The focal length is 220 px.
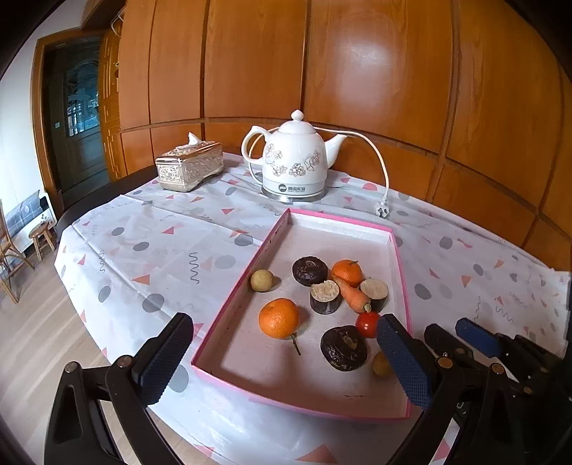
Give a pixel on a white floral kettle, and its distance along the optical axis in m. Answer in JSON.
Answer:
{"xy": [292, 160], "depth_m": 0.419}

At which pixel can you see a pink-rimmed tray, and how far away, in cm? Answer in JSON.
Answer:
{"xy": [339, 223], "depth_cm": 36.7}

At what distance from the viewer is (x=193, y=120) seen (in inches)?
26.63

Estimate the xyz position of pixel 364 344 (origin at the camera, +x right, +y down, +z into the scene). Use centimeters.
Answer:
(7.6, 9.0, 18.3)

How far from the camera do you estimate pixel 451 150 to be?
0.386 metres

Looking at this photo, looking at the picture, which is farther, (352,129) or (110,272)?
(352,129)

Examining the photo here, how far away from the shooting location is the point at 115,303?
8.94 inches

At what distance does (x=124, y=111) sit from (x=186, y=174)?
3.078 feet

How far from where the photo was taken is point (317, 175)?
0.449 m

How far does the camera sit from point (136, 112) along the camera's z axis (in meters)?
0.772

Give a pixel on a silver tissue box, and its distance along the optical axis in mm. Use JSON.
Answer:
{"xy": [190, 167], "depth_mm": 491}

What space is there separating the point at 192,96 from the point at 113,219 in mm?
540

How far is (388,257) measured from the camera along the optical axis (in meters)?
0.323

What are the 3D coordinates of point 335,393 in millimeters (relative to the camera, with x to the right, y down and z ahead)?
(46, 130, 165)

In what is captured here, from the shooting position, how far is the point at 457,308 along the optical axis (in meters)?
0.247

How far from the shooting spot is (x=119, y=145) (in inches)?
38.47

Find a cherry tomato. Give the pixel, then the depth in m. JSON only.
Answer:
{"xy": [365, 323], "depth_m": 0.204}

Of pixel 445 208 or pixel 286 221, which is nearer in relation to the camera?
pixel 286 221

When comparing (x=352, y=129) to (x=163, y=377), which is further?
(x=352, y=129)

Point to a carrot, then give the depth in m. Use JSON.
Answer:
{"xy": [352, 293], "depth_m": 0.228}

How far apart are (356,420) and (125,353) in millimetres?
242

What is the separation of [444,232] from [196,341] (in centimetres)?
52.2
